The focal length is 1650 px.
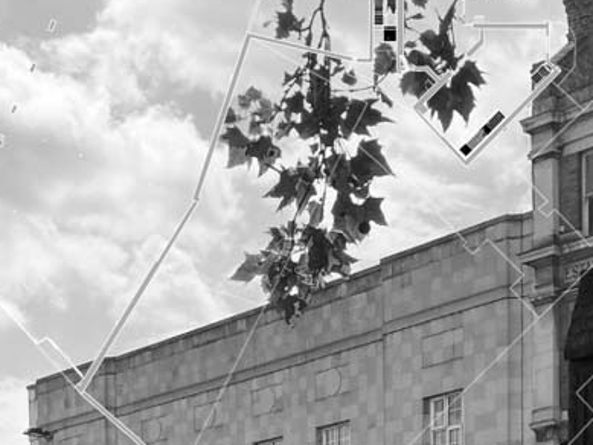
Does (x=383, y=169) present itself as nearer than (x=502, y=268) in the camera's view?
Yes

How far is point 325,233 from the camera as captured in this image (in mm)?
5252

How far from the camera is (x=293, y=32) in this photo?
5.34 metres

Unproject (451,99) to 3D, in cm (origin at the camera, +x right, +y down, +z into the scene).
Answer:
(49, -38, 519)

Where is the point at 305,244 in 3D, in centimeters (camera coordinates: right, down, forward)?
(3, 7, 530)

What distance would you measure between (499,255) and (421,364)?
3.16m

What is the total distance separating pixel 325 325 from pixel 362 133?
99.2 feet

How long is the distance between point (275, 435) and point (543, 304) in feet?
32.4

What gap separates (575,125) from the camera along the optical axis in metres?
28.0

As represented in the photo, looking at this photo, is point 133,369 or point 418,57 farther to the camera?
point 133,369

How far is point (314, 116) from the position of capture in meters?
5.20

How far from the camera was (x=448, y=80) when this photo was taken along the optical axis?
204 inches

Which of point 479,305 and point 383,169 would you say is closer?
point 383,169

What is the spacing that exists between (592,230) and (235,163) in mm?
22669

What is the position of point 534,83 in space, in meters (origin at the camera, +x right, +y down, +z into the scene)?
(0.85, -0.50, 5.89)

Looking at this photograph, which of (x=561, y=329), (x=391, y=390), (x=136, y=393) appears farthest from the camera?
(x=136, y=393)

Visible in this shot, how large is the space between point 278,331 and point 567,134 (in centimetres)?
1018

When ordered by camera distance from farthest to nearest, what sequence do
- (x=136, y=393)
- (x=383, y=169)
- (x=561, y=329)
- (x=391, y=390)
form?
(x=136, y=393) > (x=391, y=390) > (x=561, y=329) > (x=383, y=169)

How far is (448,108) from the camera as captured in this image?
17.0 feet

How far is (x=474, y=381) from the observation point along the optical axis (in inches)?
1158

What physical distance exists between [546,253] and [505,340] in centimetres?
240

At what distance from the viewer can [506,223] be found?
100.0 feet

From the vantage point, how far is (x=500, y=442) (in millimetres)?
29522
